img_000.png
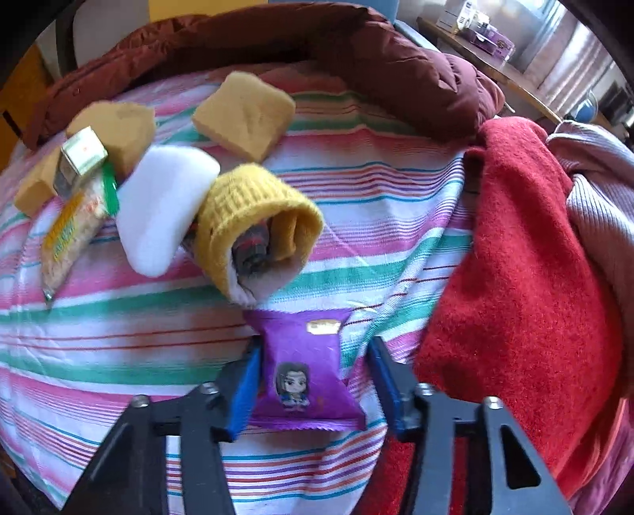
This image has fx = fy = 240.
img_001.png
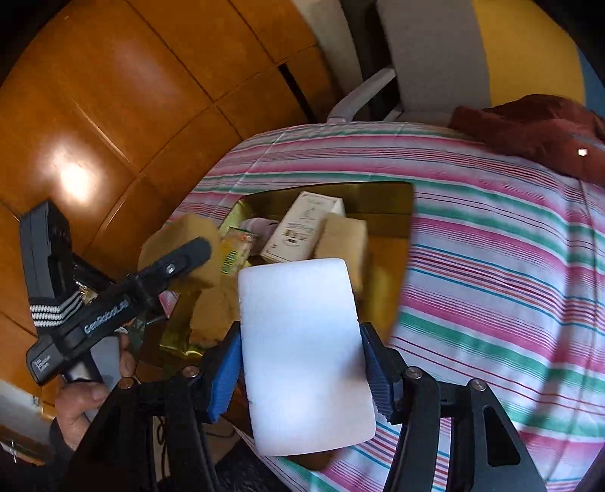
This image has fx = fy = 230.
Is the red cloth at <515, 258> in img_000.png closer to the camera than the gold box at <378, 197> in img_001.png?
Yes.
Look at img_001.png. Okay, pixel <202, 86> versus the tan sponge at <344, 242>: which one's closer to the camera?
The tan sponge at <344, 242>.
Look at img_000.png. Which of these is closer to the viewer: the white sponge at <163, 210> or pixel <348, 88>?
The white sponge at <163, 210>.
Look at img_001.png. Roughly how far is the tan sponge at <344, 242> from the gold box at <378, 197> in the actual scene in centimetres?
Around 8.9 cm.
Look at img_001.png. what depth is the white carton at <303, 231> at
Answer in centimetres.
Around 24.4 cm.
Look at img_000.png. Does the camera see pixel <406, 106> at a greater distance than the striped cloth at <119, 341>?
Yes.
